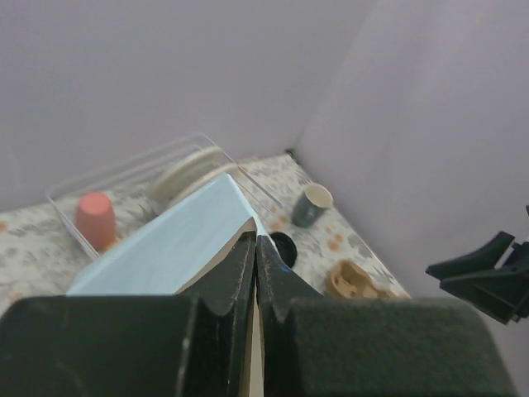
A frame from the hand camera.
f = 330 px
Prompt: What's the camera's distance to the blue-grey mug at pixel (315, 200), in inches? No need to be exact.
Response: 33 in

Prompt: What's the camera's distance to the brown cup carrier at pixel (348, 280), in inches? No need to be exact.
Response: 32 in

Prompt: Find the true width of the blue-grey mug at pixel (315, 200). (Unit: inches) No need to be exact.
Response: 3 in

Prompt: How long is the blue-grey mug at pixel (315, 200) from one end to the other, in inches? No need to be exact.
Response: 5 in

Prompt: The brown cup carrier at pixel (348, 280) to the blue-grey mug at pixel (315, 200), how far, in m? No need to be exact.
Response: 0.22 m

